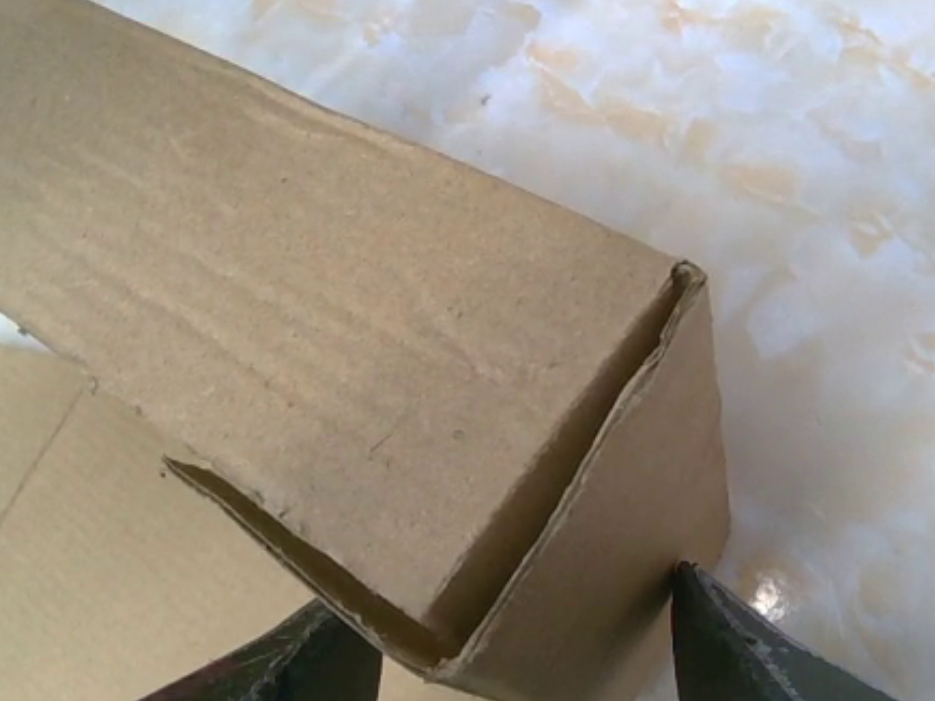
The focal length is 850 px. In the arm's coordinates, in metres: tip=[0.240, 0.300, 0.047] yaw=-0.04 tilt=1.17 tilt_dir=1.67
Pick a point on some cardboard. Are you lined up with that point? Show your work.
Cardboard: at (428, 377)
Where the gripper would land if lowered straight down: (529, 590)
Gap right in the picture ~ 0.008 m (measured in the arm's xy plane; from this camera angle, the point appears left of the landing spot)
Gap up in the picture ~ 0.015 m
Picture right, in the arm's axes = (cos(yaw), sin(yaw)) = (cos(-0.04), sin(-0.04)) = (0.999, -0.040)
Picture up, in the arm's axes = (-sin(yaw), cos(yaw)) = (0.040, 0.999)
Move = gap right * picture right + gap up * picture up = 0.008 * (0.999, -0.040) + 0.015 * (0.040, 0.999) = (0.009, 0.015) m
New position = tip + move = (0.240, 0.300) + (0.009, 0.015) = (0.249, 0.315) m
Distance to move = sqrt(0.009**2 + 0.015**2) = 0.017 m
Lined up (within 0.02 m)? 0.017 < 0.02, so yes
